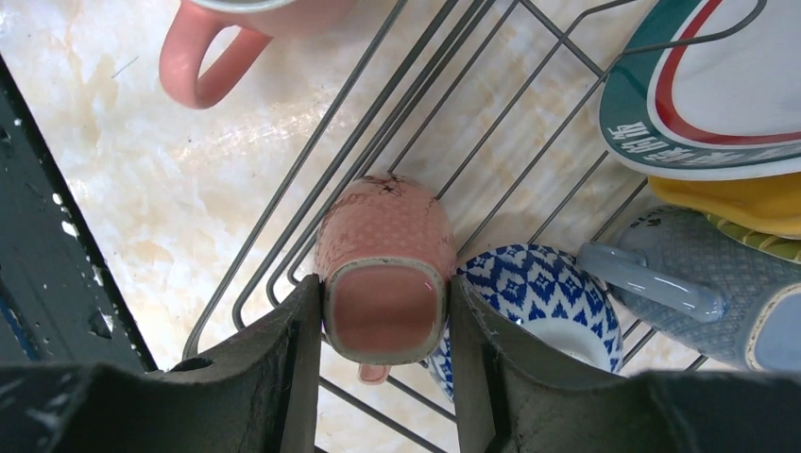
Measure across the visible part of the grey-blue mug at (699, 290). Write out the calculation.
True size ~ 5.2 cm
Opposite edges: (675, 338), (728, 237)
Size in the image = sqrt((728 - 675)**2 + (338 - 237)**2) = 114 px
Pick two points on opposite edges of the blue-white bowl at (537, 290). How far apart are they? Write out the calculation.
True size ~ 8.3 cm
Opposite edges: (485, 252), (621, 339)
Size in the image = sqrt((621 - 485)**2 + (339 - 252)**2) = 161 px
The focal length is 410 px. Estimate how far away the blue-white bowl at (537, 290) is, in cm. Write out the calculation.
Distance = focal length * true size / size in the image = 410 * 8.3 / 161 = 21.1 cm
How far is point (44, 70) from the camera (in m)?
0.22
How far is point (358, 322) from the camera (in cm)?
14.2
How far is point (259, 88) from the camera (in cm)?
22.7
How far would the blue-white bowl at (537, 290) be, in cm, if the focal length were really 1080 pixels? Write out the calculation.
Distance = focal length * true size / size in the image = 1080 * 8.3 / 161 = 55.7 cm
